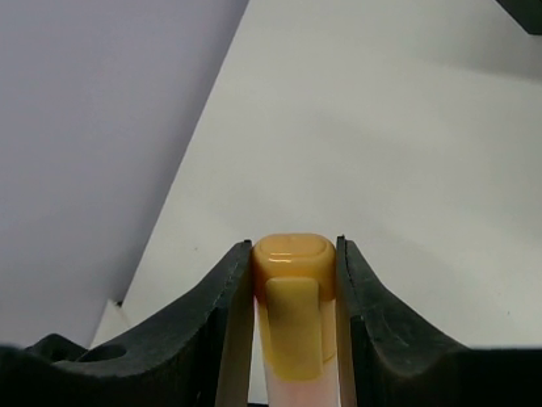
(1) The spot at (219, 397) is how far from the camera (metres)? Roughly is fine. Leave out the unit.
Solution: 0.09
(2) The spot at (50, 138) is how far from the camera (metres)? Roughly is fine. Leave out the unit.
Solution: 0.56
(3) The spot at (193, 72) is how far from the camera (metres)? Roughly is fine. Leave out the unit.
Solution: 0.60
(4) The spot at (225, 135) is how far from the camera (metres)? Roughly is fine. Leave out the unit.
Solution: 0.54
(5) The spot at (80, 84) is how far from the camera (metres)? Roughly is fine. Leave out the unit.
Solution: 0.55
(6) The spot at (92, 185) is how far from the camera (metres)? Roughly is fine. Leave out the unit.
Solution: 0.60
